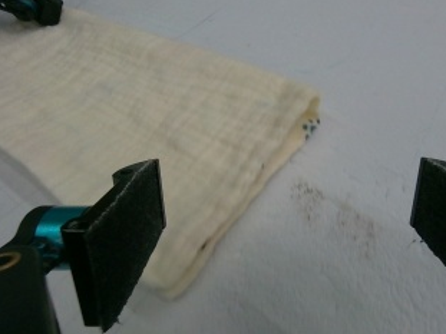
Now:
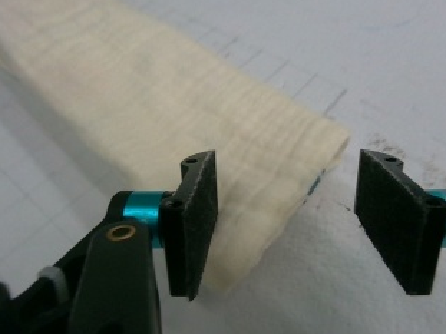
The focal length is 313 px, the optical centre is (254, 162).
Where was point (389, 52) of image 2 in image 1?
[320, 94]
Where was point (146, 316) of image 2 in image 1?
on the gripper
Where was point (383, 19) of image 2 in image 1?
[319, 60]
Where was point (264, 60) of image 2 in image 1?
[207, 112]
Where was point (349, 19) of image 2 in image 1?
[287, 63]
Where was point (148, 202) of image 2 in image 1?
on the gripper
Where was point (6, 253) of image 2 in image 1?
out of view
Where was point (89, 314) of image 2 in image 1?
on the gripper
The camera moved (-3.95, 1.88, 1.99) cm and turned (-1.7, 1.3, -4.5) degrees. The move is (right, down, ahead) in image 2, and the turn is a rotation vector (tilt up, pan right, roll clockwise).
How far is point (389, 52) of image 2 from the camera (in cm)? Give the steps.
Same point in image 1: (320, 94)
Lens distortion: small
With the camera's turn undone = (320, 94) rotated by (1.7, -1.3, 4.5) degrees = (319, 90)
Parallax in x = 319 - 389 = -70 px
Pixels from centre = 319 - 254 = 65 px
Depth = (focal length · move right - pixels from centre · move ahead) / parallax = (313 · (-3.95) - 65 · 1.99) / (-70) = (-1236.35 - 129.35) / (-70) = -1365.7 / (-70) = 19.5 cm
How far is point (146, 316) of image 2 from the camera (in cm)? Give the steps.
Same point in image 1: it moves with the camera, so can't triangulate
Depth by eye ≈ 4.4 cm
